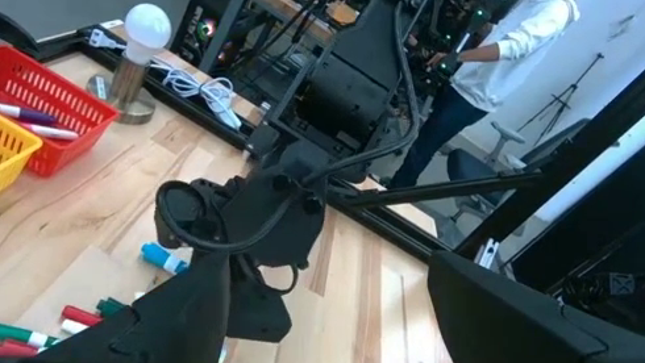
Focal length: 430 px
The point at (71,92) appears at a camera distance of 49 centimeters.
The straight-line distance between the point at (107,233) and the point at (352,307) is 32 centimeters.
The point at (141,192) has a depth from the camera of 50 centimeters.
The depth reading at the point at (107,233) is 43 centimeters.
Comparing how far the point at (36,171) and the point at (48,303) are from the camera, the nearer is the point at (48,303).
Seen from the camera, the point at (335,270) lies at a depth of 60 centimeters.
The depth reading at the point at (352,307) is 56 centimeters.
